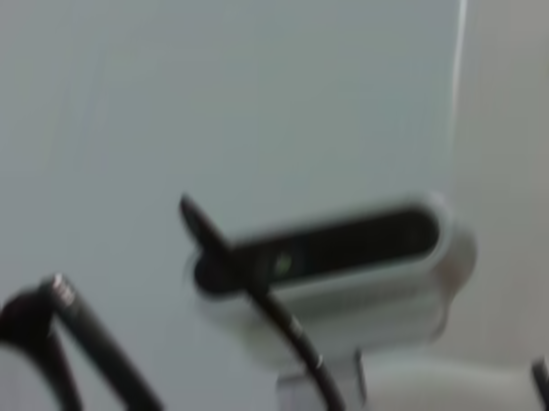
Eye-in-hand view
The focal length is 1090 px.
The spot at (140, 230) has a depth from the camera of 0.824 meters.
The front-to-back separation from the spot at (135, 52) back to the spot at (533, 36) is 1.134 meters.
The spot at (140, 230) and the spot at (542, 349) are 1.228 meters apart.
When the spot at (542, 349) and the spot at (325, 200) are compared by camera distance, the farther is the spot at (542, 349).
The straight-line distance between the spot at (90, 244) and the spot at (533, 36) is 1.341 meters.
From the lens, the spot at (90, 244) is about 0.825 meters away.
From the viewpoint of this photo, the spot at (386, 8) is 0.833 meters away.
